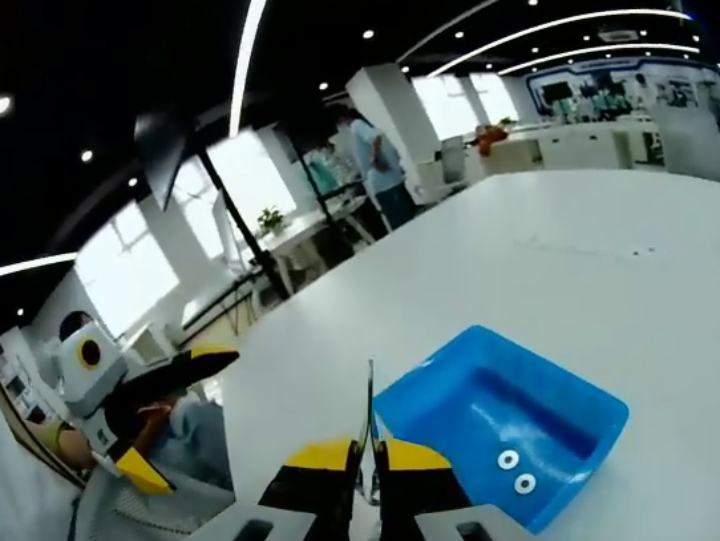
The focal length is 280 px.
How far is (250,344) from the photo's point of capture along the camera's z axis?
580 millimetres

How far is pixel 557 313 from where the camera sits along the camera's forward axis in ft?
0.866

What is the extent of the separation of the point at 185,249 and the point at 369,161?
124.10 inches

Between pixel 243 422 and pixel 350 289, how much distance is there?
1.149 ft

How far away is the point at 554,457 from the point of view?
0.132 meters

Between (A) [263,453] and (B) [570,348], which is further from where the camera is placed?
(A) [263,453]

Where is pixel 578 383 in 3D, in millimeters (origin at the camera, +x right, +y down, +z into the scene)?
(146, 70, 133)

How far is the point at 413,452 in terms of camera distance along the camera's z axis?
0.079 meters

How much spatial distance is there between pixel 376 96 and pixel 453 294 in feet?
12.803

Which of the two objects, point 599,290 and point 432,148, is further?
point 432,148

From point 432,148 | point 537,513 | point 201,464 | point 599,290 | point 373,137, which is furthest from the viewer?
point 432,148

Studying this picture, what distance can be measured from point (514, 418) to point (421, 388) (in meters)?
0.088

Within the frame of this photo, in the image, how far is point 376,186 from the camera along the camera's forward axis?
216.4 cm

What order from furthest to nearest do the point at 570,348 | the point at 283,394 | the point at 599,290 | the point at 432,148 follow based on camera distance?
the point at 432,148 > the point at 283,394 > the point at 599,290 > the point at 570,348

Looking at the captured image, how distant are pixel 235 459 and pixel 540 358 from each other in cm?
35.7

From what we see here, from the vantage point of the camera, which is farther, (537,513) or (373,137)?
(373,137)

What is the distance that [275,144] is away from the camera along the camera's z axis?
4108 millimetres

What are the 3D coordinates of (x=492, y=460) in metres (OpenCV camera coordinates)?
(0.102, 0.142, 0.160)

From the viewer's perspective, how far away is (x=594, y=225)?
0.375 meters

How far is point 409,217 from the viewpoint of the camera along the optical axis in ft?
7.535

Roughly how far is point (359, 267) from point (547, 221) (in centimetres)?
45.5

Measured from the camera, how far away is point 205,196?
3.712m

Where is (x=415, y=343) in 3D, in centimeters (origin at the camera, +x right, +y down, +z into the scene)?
(7.0, 9.2, 34.3)
